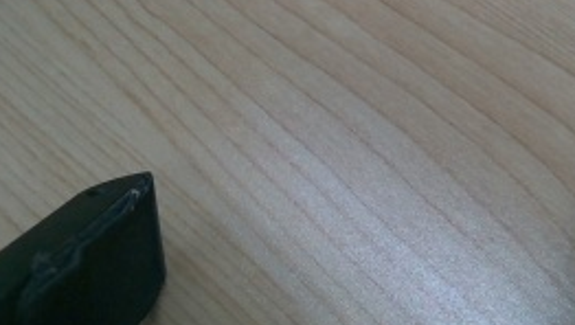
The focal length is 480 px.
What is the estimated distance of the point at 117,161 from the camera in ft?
0.378

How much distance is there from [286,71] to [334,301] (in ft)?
0.190

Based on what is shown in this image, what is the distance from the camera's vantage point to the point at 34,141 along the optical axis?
0.120m

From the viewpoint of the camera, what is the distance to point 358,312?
3.66 inches

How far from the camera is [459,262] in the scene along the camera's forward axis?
0.094 meters

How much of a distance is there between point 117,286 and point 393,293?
51 mm

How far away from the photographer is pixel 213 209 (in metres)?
0.107

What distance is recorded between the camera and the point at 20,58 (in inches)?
5.22

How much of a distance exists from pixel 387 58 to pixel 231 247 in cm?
6.0

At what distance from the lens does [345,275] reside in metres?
0.096

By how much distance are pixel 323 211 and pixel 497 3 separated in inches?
2.97

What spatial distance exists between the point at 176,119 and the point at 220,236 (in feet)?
0.105

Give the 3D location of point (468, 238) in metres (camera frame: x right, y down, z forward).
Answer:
(0.038, 0.016, 0.096)

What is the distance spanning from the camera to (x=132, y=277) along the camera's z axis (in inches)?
3.02

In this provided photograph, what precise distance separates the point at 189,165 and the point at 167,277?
2.5 cm

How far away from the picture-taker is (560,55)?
0.113m

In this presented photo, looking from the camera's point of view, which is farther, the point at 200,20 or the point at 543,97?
the point at 200,20

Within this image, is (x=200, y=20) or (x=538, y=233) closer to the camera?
(x=538, y=233)

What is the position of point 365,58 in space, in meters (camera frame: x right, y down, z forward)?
(0.020, -0.026, 0.120)

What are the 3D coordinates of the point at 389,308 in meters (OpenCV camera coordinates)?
(0.020, 0.029, 0.092)

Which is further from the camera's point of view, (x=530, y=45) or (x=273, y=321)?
(x=530, y=45)
